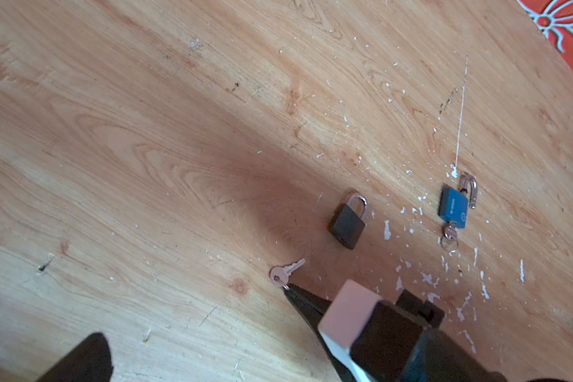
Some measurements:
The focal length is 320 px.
Question: If a person described the small key seen at <280, 272> as being to the left of the lock seen at <456, 200> here, did they get it right?
Answer: yes

Question: If I put my fingers on the right side of the small key seen at <280, 272>, from the camera's view, are they between the small key seen at <280, 272> and the lock seen at <456, 200>?
Answer: yes

